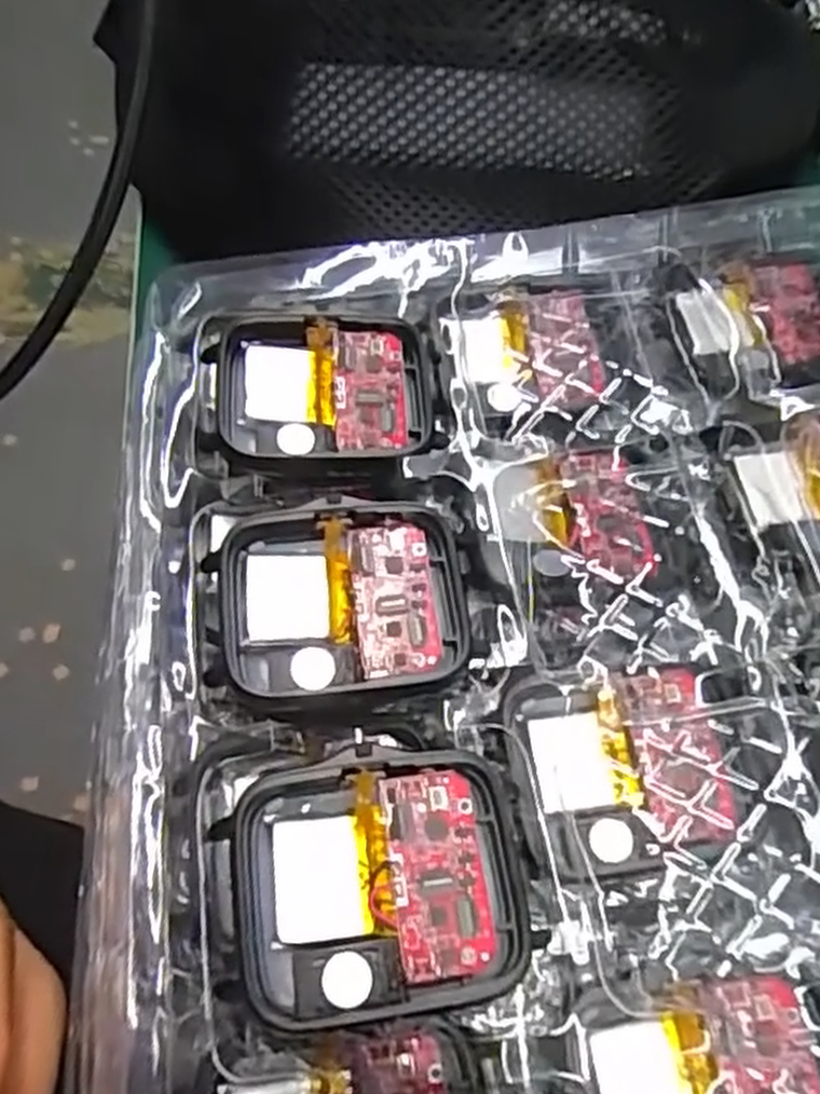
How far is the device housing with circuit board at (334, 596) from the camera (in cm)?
15.6
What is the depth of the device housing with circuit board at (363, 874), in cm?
13.3
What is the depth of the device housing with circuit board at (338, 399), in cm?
18.0
